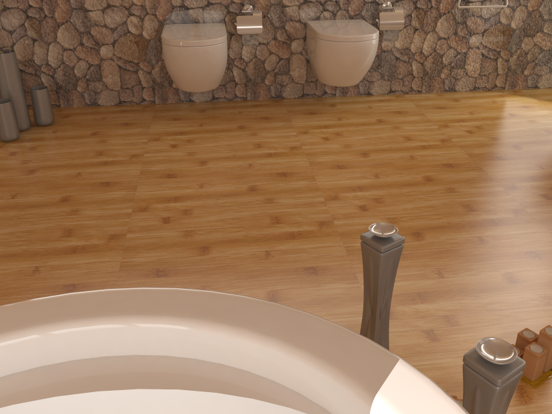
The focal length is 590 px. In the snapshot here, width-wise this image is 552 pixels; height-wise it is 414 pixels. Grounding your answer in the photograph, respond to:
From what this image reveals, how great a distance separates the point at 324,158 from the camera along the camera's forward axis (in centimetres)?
301

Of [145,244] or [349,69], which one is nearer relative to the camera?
[145,244]

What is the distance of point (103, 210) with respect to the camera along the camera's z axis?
2.52m

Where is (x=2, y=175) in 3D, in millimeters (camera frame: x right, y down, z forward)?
(-1319, -151, 2846)

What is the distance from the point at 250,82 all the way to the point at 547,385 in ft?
8.91

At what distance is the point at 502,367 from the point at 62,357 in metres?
0.71

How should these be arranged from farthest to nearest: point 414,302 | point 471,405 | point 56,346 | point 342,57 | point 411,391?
1. point 342,57
2. point 414,302
3. point 471,405
4. point 56,346
5. point 411,391

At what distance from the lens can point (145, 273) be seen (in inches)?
82.6

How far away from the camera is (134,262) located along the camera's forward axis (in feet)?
7.09

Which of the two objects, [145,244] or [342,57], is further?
[342,57]

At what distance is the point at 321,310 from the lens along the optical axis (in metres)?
1.90

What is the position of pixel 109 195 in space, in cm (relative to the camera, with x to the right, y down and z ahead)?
(-75, -5, 265)

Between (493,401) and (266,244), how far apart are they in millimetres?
1325

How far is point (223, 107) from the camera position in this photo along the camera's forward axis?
3767mm

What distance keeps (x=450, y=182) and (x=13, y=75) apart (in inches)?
94.1

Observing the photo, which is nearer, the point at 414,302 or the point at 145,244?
the point at 414,302

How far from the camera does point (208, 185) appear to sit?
8.99 feet

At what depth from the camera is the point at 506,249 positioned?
222cm

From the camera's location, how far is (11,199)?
8.59ft

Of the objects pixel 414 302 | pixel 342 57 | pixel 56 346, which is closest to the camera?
pixel 56 346

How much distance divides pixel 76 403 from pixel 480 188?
2267 mm

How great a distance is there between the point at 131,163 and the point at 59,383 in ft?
7.60

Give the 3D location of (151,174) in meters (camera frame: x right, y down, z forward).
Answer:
(-0.60, -0.16, 2.85)
